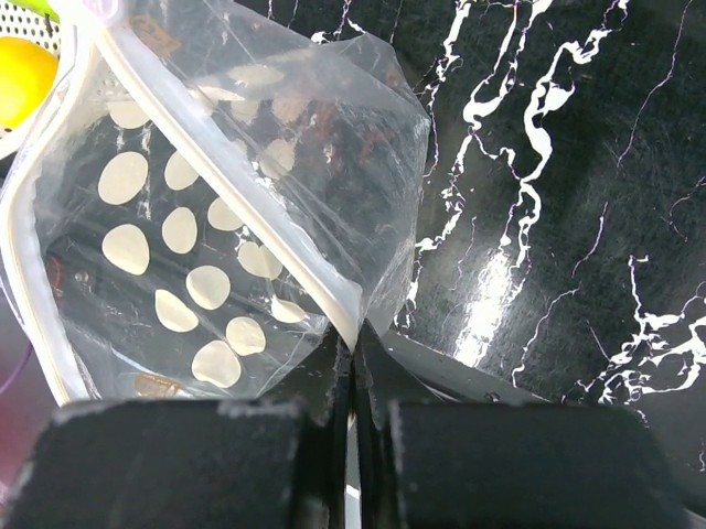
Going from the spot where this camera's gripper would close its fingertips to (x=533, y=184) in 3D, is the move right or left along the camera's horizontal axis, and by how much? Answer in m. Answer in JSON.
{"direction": "right", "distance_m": 0.121}

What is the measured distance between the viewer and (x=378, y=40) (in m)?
0.308

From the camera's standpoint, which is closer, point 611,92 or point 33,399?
point 611,92

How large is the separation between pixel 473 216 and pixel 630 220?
0.324 feet

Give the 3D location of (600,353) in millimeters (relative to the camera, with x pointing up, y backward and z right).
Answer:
(-59, -300, 170)

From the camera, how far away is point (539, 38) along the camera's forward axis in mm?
272

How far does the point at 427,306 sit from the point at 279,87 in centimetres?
19.3

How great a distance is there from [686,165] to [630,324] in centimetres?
10.6

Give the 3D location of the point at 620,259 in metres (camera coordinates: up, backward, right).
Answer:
(0.006, -0.283, 0.174)

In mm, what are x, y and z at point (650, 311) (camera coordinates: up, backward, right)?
(-28, -283, 194)

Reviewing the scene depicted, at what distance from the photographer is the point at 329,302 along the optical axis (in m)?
0.090

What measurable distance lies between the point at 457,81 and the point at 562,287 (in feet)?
0.525

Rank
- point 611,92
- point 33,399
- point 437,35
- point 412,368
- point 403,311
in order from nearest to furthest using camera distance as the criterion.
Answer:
point 412,368 < point 611,92 < point 437,35 < point 403,311 < point 33,399

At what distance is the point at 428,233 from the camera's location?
326mm

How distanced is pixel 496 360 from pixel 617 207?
13.6cm

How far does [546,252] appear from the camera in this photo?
0.298 m

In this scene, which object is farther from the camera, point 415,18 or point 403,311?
point 403,311

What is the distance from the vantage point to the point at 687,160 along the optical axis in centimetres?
25.8

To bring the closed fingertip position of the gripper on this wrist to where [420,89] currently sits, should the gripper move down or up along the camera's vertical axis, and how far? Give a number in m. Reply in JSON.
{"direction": "up", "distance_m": 0.147}

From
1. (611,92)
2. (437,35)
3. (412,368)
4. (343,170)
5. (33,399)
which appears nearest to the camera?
(412,368)

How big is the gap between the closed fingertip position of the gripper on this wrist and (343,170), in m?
0.107

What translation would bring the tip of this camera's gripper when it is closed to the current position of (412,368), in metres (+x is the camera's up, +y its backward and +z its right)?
(-0.003, 0.054, 0.014)

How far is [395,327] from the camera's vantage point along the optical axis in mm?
353

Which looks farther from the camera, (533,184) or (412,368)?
(533,184)

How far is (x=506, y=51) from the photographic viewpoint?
0.920ft

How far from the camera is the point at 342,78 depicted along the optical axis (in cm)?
23.4
